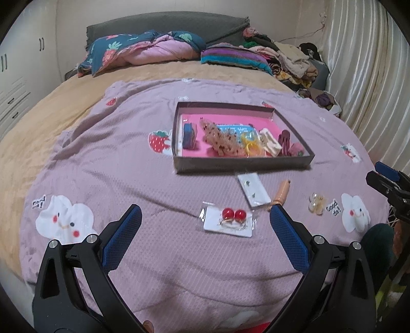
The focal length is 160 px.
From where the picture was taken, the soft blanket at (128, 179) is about 252 millimetres away.
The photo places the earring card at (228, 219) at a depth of 213 millimetres.
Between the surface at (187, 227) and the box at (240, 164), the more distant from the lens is the box at (240, 164).
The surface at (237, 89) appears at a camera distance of 614 millimetres.
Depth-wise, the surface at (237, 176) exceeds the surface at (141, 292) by 139 millimetres.
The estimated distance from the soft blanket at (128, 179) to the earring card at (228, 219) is 181 millimetres.
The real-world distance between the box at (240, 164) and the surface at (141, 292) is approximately 256 millimetres.
